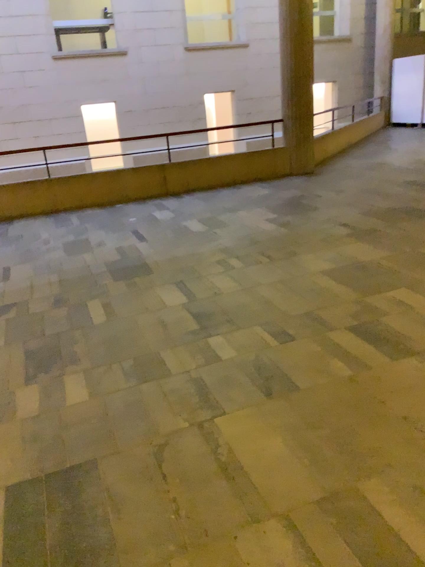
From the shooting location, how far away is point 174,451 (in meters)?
2.01

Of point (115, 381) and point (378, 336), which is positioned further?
point (378, 336)

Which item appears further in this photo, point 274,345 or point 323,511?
point 274,345

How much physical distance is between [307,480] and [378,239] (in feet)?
10.6

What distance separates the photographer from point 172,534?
163cm

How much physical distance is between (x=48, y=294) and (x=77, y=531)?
2493 mm

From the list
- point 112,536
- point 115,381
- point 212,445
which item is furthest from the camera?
point 115,381

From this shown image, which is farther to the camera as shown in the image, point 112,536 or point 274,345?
point 274,345

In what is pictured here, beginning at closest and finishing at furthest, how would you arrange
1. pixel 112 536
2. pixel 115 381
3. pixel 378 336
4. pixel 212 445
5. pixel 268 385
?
pixel 112 536, pixel 212 445, pixel 268 385, pixel 115 381, pixel 378 336

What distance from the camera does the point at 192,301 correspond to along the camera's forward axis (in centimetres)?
351

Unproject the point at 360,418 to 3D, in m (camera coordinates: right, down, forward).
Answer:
(0.67, 0.63, 2.11)

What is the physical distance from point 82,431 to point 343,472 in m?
1.17

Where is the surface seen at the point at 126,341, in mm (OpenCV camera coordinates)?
(-547, 409, 3008)

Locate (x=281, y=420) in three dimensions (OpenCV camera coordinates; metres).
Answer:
(0.32, 0.65, 2.14)

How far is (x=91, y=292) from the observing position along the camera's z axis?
152 inches

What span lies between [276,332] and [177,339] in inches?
24.8

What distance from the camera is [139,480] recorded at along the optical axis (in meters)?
1.87

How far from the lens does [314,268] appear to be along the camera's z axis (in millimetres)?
3961

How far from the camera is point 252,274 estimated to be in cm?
393

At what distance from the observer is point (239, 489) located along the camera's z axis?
179 centimetres

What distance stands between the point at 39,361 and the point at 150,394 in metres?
0.85

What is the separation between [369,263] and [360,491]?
2.53 meters

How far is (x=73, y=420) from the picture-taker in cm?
228
